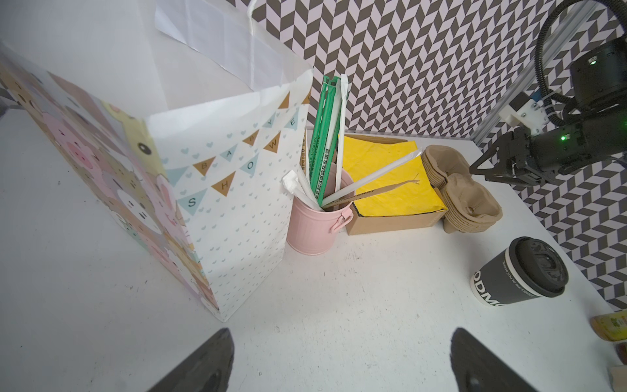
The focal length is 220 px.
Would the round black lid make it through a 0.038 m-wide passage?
No.
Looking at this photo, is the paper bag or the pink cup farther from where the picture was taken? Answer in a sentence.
The pink cup is further away.
